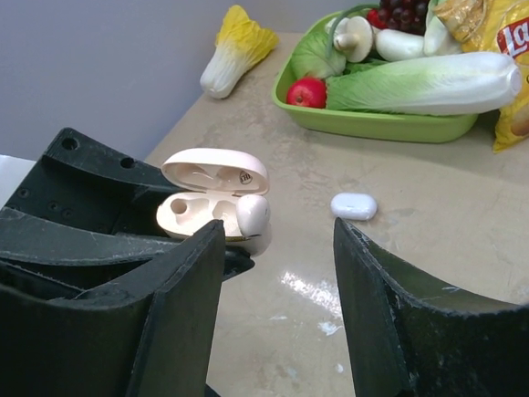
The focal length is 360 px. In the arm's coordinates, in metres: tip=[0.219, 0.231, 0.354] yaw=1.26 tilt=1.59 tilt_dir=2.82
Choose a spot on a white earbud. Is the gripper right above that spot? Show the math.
White earbud: pixel (252, 209)
Going straight down, the gripper lands at: (392, 388)
Offset right in the image ≈ -0.009 m
Offset up in the image ≈ 0.006 m
Image right, in the arm's axes = (cos(yaw), sin(yaw)) = (cos(1.26), sin(1.26)) = (0.306, 0.952)
Image up, in the arm's axes = (-sin(yaw), cos(yaw)) = (-0.952, 0.306)
Move = offset right × image right + offset up × image up = -0.009 × (0.306, 0.952) + 0.006 × (-0.952, 0.306) = (-0.008, -0.007) m
Target = tip + move = (0.219, 0.231) + (-0.008, -0.007) = (0.211, 0.224) m
Length of the move = √((-0.008)² + (-0.007)²) = 0.011 m
Lined up (within 0.02 m)? 0.011 < 0.02, so yes
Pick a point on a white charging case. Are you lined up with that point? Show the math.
White charging case: pixel (217, 175)
Going straight down, the gripper lands at: (392, 388)
Offset right in the image ≈ -0.026 m
Offset up in the image ≈ 0.027 m
Image right, in the arm's axes = (cos(yaw), sin(yaw)) = (cos(1.26), sin(1.26)) = (0.306, 0.952)
Image up, in the arm's axes = (-sin(yaw), cos(yaw)) = (-0.952, 0.306)
Move = offset right × image right + offset up × image up = -0.026 × (0.306, 0.952) + 0.027 × (-0.952, 0.306) = (-0.034, -0.016) m
Target = tip + move = (0.219, 0.231) + (-0.034, -0.016) = (0.185, 0.215) m
Length of the move = √((-0.034)² + (-0.016)²) = 0.038 m
Lined up (within 0.02 m)? 0.038 ≥ 0.02, so no
